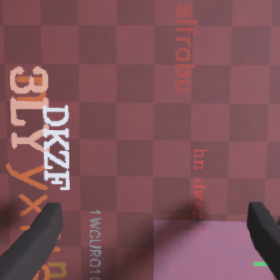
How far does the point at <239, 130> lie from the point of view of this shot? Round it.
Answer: about 0.18 metres
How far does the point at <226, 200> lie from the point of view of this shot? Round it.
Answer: about 0.18 metres
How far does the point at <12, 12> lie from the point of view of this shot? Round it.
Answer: about 0.18 metres
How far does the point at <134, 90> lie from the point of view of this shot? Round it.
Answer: about 0.18 metres
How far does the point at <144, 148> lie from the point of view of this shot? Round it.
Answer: about 0.18 metres
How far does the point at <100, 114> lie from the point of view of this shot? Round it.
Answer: about 0.18 metres
